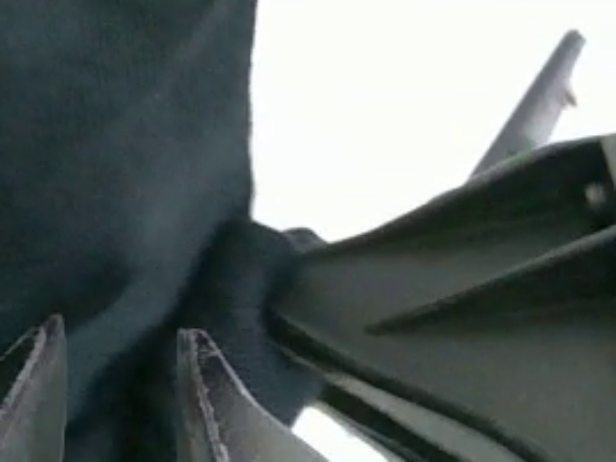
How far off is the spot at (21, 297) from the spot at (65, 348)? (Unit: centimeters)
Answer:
1.5 centimeters.
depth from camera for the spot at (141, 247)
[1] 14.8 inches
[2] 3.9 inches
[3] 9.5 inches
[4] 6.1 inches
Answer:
4
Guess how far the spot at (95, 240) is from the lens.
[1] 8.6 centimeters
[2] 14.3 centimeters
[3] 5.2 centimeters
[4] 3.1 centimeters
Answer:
2
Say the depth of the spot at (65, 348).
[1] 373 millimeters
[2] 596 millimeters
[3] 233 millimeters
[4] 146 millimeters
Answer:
4
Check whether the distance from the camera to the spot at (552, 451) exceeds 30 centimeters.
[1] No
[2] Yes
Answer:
1
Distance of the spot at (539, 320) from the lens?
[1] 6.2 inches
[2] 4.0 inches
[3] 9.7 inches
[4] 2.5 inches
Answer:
1
